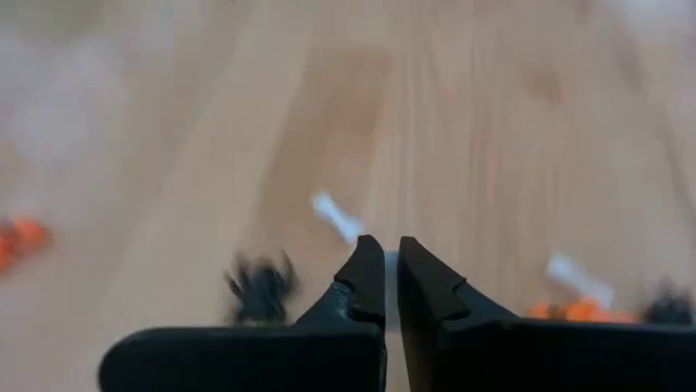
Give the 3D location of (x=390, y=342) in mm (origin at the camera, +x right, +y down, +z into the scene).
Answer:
(14, 48, 120)

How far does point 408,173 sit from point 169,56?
149 mm

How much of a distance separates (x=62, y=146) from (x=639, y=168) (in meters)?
0.266

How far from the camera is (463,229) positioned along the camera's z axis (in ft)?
0.467

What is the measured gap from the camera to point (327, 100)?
176mm

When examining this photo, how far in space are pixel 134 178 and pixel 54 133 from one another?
5.4 cm

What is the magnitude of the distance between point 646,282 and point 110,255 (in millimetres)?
206

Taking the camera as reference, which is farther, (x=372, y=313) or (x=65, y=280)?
(x=65, y=280)

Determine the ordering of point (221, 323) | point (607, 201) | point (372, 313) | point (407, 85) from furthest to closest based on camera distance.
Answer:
point (407, 85), point (607, 201), point (221, 323), point (372, 313)

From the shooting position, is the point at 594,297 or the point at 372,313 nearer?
the point at 372,313

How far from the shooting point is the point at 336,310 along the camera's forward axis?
6.3cm

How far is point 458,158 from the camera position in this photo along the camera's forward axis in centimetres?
15.9

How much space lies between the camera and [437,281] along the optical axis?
0.242ft

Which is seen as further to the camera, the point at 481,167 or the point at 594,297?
the point at 481,167

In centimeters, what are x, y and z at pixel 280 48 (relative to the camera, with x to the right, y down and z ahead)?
(-3.9, -8.4, 19.6)

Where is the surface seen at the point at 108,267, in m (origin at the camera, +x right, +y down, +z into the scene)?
(-0.094, 0.026, 0.135)

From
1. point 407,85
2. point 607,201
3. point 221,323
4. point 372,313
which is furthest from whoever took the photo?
point 407,85

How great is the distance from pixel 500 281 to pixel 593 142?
86 mm

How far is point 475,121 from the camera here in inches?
6.65

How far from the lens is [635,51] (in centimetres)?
19.1

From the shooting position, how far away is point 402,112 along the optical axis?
0.172 metres

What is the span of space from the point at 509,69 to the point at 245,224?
155 millimetres

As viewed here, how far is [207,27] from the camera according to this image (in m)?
0.206
